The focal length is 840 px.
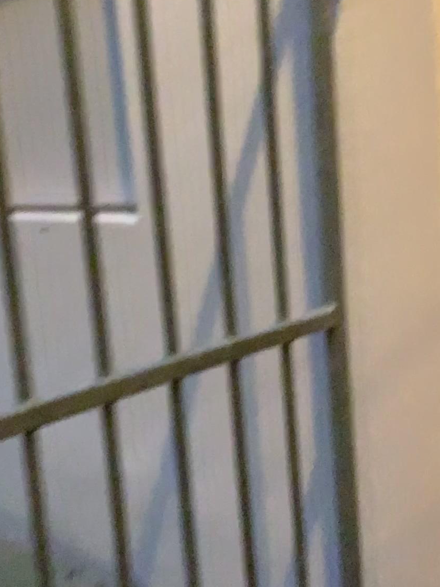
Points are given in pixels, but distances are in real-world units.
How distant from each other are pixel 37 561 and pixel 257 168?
0.88 meters

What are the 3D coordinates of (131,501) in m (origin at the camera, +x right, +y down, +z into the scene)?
(-0.21, 0.49, 1.98)

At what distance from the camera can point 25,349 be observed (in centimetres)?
235

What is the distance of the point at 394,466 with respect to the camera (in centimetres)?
157

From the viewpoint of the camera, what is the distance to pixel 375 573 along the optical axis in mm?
1652

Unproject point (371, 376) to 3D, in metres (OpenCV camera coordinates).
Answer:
(0.28, 0.15, 1.57)

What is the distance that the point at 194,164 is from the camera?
182 cm

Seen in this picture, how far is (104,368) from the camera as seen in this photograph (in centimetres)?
221

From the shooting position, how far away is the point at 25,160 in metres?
2.40

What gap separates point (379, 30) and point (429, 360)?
562mm

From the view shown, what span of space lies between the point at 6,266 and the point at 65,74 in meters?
0.28

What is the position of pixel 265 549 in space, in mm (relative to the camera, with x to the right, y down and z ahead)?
(95, 540, 1800)

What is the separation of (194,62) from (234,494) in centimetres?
95

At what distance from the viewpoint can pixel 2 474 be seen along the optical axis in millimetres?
2563

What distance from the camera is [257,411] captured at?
69.6 inches

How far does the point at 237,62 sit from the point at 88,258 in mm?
716

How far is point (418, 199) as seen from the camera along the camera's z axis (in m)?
1.42
